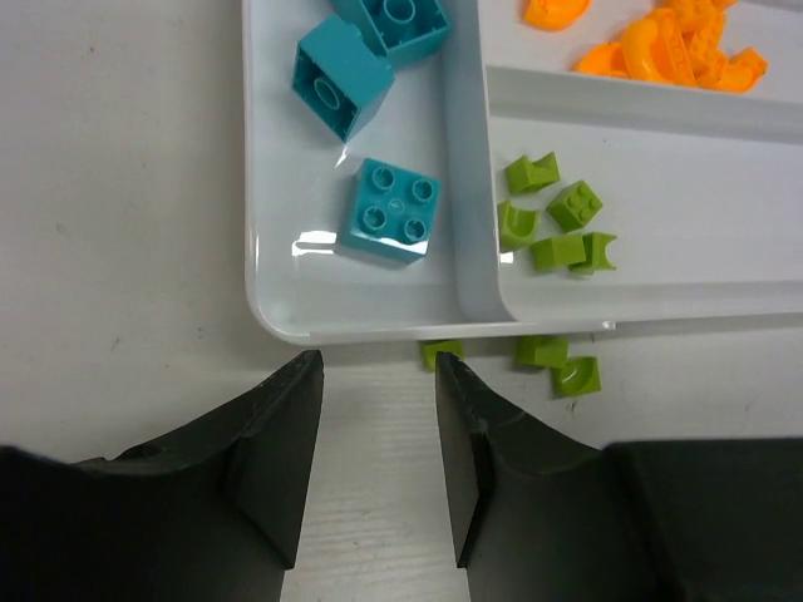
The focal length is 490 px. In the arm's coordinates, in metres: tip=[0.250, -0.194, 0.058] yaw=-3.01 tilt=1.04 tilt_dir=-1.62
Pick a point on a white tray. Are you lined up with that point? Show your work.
White tray: at (695, 169)
Spot straight below the gripper: (352, 363)
Error right in the image ≈ 0.181 m
Error up in the image ≈ 0.101 m
Image right, in the arm's axes = (cos(yaw), sin(yaw)) = (cos(-3.01), sin(-3.01)) = (-0.991, -0.131)
Image up, in the arm's axes = (-sin(yaw), cos(yaw)) = (0.131, -0.991)
Move = error right · image right + error up · image up = 0.181 · (-0.991, -0.131) + 0.101 · (0.131, -0.991) = (-0.166, -0.124) m
Target = tip + move = (0.250, -0.194) + (-0.166, -0.124) = (0.084, -0.318) m
Distance to move = √((-0.166)² + (-0.124)²) = 0.207 m
Lined up (within 0.02 m)? 0.207 ≥ 0.02, so no
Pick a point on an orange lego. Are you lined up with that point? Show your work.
Orange lego: at (654, 49)
Spot straight below the gripper: (352, 363)
Error right in the image ≈ 0.148 m
Error up in the image ≈ 0.156 m
Image right, in the arm's axes = (cos(yaw), sin(yaw)) = (cos(-3.01), sin(-3.01)) = (-0.991, -0.131)
Image up, in the arm's axes = (-sin(yaw), cos(yaw)) = (0.131, -0.991)
Move = error right · image right + error up · image up = 0.148 · (-0.991, -0.131) + 0.156 · (0.131, -0.991) = (-0.126, -0.174) m
Target = tip + move = (0.250, -0.194) + (-0.126, -0.174) = (0.124, -0.368) m
Distance to move = √((-0.126)² + (-0.174)²) = 0.215 m
Lined up (within 0.02 m)? 0.215 ≥ 0.02, so no
